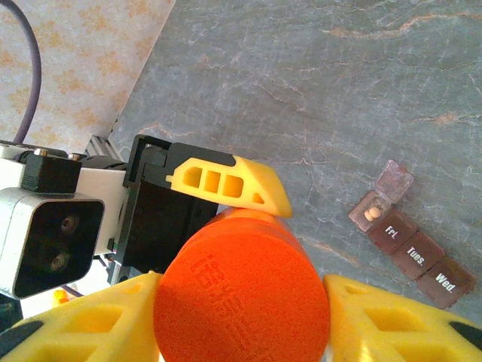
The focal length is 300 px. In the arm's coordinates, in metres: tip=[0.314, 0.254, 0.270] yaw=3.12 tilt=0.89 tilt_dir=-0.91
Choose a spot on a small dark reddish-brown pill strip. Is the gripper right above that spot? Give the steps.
Small dark reddish-brown pill strip: pixel (414, 253)
Going straight down, the gripper lands at: (245, 289)
Error right in the picture ≈ 0.014 m
Error up in the picture ≈ 0.002 m
Picture right, in the arm's axes = (cos(yaw), sin(yaw)) = (cos(3.12), sin(3.12)) = (-1.000, 0.022)
Picture up, in the arm's axes = (-sin(yaw), cos(yaw)) = (-0.022, -1.000)
Move = error right · picture right + error up · picture up = 0.014 · (-1.000, 0.022) + 0.002 · (-0.022, -1.000) = (-0.014, -0.002) m
Target = tip + move = (0.314, 0.254) + (-0.014, -0.002) = (0.300, 0.252) m
Distance to move = √((-0.014)² + (-0.002)²) = 0.014 m
Lined up (within 0.02 m)? 0.014 < 0.02, so yes
